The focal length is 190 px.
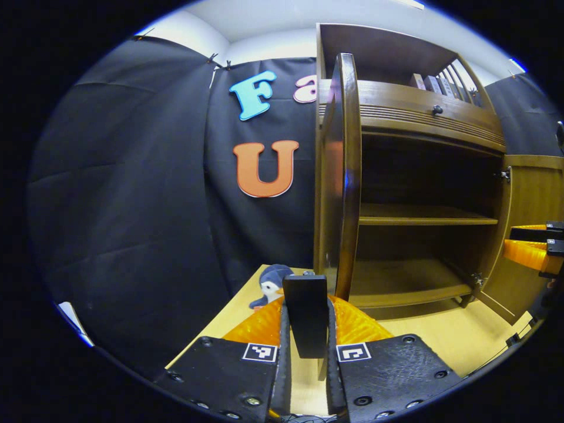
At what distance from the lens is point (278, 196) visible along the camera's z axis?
0.880 metres

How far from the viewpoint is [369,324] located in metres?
0.080

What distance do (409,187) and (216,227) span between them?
927mm

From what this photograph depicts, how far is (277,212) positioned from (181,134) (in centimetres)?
62.1

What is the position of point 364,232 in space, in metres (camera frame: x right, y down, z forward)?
(0.327, 0.095, 0.693)

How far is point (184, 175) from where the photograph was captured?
2.429 ft

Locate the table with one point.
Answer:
(466, 338)

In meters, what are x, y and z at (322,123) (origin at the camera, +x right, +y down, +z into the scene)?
(0.072, -0.197, 0.324)

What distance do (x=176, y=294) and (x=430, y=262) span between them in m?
1.136

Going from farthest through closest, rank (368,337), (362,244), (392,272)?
(362,244) > (392,272) > (368,337)

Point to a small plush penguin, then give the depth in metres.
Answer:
(270, 285), 0.452 metres

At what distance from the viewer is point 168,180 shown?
673mm

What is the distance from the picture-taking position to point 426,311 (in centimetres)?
40.3

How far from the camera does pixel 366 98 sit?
0.306 metres

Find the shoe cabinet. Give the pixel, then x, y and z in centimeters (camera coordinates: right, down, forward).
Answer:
(424, 118), at (30.3, -24.1, 27.7)

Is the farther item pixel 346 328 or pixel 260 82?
pixel 260 82

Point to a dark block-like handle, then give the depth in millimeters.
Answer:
(305, 314), 114 millimeters

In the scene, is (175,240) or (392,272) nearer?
(392,272)

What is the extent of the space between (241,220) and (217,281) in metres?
0.402

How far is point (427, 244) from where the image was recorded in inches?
25.14

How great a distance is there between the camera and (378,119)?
1.008ft
